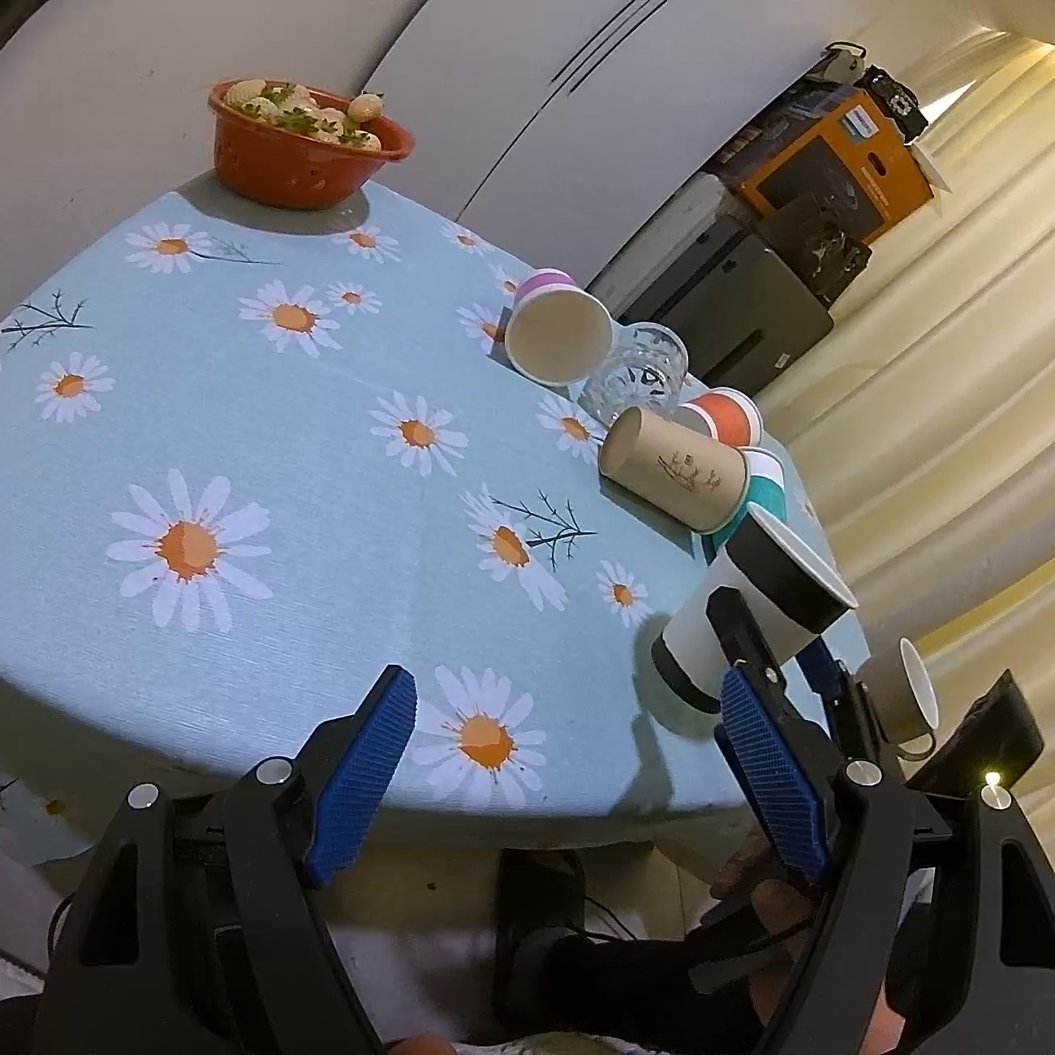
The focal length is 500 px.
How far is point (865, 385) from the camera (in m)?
1.095
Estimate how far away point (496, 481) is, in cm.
26.7
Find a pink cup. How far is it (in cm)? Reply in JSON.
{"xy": [558, 327], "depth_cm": 32.2}
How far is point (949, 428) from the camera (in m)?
0.904
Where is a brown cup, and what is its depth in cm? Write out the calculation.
Position in the image: (689, 474)
Opposite edges: (657, 506), (691, 430)
Span in the image = √((691 − 657)² + (506 − 430)²) = 83 px
Real span ≈ 5.6 cm
Distance = focal length × real span ÷ span in the image = 500 × 5.6 ÷ 83 = 33.7 cm
